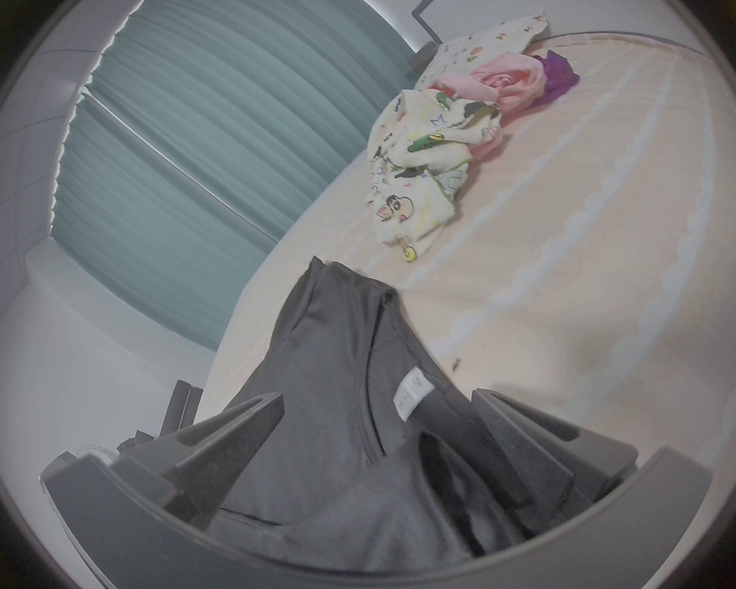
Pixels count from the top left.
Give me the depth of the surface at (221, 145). 104.3 cm
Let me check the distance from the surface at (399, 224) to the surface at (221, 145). 161.8 cm
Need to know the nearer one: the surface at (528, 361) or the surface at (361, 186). the surface at (528, 361)
